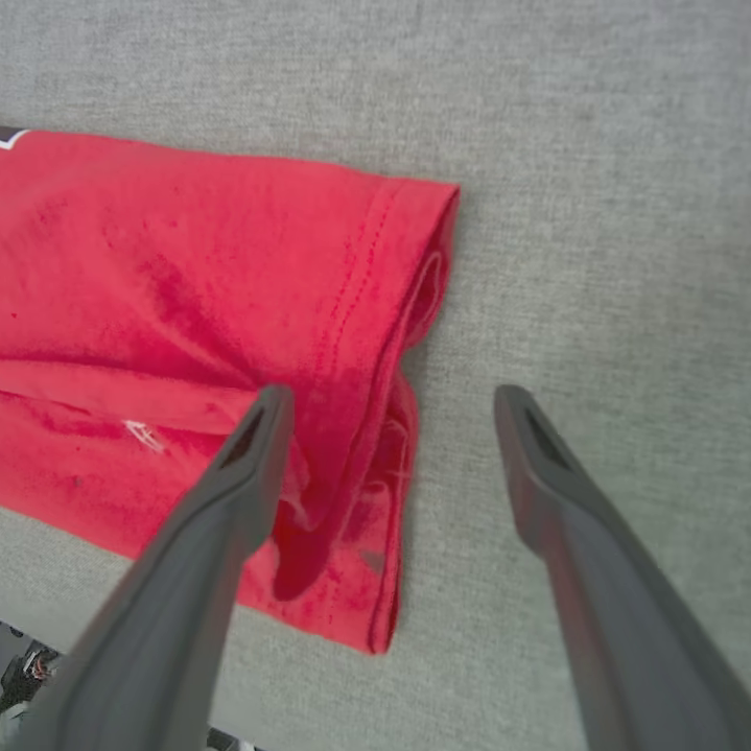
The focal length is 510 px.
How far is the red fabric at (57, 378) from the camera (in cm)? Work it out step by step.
True size ≈ 14.3 cm
Endpoints: (36, 517), (94, 137)
Size in the image = √((94 − 36)² + (517 − 137)²) = 384 px
Distance from the camera = focal length × true size / size in the image = 510 × 14.3 / 384 = 19.0 cm
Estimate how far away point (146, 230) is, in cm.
15.5
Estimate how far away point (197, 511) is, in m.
0.075
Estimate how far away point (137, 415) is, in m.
0.157
